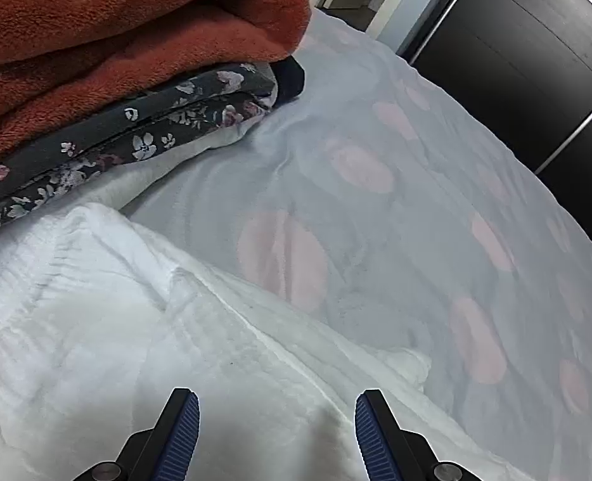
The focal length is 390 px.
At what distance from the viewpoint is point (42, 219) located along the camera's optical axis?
0.503 feet

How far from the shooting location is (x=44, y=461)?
0.11m

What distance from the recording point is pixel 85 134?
16.2 cm

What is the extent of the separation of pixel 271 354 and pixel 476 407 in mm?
192

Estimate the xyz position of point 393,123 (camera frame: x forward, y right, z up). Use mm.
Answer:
(440, 114, 139)

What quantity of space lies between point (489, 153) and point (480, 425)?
0.46 meters

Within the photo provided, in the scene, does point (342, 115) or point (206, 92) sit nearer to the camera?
point (206, 92)

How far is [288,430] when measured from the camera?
123mm

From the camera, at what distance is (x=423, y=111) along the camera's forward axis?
1.722ft

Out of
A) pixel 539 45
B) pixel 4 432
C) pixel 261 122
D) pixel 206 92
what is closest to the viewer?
pixel 4 432

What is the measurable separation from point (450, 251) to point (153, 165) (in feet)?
0.83

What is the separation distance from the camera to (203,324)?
0.14 metres

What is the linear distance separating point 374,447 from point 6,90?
0.601 ft

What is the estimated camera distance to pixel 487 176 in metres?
0.49

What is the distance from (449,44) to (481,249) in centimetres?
124.8

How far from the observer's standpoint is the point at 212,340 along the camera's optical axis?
0.14 metres

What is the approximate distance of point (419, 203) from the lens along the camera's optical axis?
0.36 metres

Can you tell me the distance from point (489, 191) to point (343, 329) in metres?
0.34

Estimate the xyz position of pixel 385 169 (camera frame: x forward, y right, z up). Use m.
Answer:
(0.363, 0.085, 0.068)

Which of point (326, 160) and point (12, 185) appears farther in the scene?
point (326, 160)

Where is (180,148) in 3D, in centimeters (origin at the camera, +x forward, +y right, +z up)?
(23.3, -7.0, 5.9)

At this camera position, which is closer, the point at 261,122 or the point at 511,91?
the point at 261,122

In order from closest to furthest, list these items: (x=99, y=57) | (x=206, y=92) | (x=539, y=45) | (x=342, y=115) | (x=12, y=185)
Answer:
1. (x=12, y=185)
2. (x=99, y=57)
3. (x=206, y=92)
4. (x=342, y=115)
5. (x=539, y=45)
